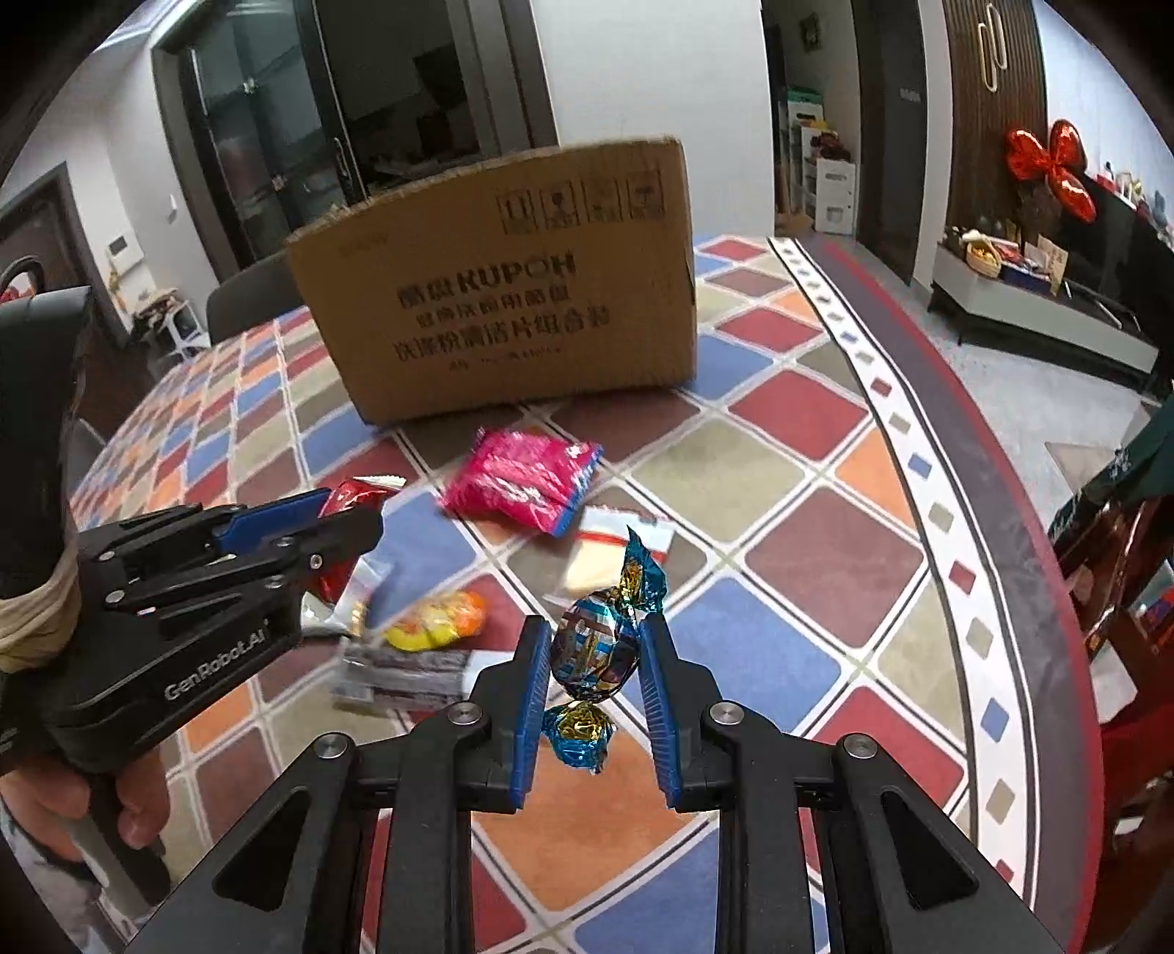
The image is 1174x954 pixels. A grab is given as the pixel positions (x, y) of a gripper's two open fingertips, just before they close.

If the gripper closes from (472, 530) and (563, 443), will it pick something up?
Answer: Yes

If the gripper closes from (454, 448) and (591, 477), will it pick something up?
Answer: No

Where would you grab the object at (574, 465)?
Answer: [[459, 462], [602, 500]]

